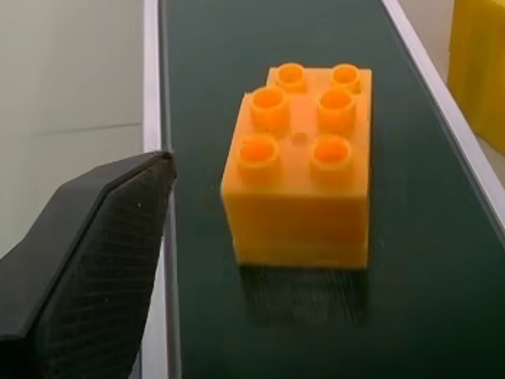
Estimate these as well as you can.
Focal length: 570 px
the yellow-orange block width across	30 millimetres.
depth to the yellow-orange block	122 millimetres.
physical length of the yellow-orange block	48 millimetres.
